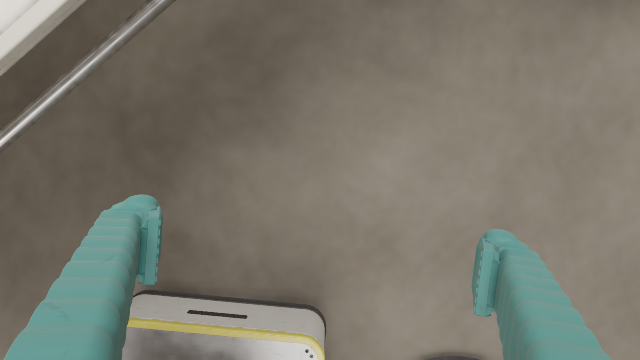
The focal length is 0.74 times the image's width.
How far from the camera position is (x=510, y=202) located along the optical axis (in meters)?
1.286

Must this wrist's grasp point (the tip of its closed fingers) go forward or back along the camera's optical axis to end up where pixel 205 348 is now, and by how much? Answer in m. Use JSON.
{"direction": "forward", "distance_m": 0.735}

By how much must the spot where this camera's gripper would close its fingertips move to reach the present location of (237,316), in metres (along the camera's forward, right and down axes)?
(0.818, -0.192, 0.275)

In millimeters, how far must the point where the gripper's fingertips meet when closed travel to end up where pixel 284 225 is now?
1007

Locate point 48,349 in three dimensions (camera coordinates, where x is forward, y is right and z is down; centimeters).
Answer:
(10.8, -6.1, 3.8)

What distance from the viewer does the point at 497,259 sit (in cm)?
25.7

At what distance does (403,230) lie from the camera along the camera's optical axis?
4.248 feet

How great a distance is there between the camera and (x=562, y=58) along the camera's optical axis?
1.261 meters

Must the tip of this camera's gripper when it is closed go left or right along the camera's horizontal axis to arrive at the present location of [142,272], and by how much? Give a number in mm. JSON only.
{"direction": "left", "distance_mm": 94}

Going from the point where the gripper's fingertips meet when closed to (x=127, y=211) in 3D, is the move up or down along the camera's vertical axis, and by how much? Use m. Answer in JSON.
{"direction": "up", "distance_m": 0.026}

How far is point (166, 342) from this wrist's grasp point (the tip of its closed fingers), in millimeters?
863

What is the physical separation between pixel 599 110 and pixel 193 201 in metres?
1.110

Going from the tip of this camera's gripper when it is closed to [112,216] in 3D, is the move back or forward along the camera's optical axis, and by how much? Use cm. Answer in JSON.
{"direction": "back", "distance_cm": 4.2}

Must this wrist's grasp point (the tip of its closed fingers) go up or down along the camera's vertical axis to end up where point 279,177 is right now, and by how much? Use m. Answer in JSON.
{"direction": "up", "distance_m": 0.050}

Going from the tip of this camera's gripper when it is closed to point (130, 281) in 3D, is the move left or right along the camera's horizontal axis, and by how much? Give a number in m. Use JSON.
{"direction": "left", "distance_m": 0.074}

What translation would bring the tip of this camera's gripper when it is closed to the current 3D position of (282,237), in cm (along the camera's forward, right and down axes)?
(100.1, -10.1, 11.3)

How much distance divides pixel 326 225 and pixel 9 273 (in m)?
0.883

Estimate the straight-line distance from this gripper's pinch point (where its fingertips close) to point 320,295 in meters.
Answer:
1.045

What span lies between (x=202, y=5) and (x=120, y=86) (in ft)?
1.011

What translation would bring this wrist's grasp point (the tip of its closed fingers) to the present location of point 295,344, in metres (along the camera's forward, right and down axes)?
(0.731, -0.052, 0.311)
